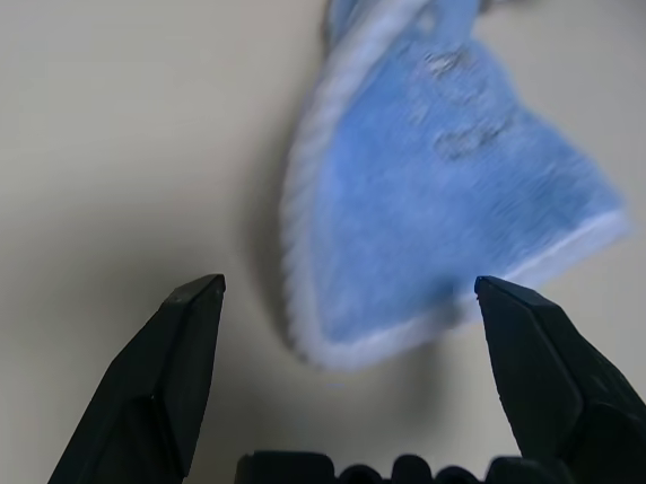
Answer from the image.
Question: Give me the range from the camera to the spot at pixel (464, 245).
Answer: It's 153 millimetres away.

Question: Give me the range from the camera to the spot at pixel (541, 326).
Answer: It's 89 millimetres away.

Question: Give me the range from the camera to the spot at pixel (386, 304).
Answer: It's 145 millimetres away.

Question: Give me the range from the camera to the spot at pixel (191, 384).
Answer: It's 91 millimetres away.

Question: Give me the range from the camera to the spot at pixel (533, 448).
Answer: It's 86 millimetres away.

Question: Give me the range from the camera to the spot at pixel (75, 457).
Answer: It's 62 millimetres away.

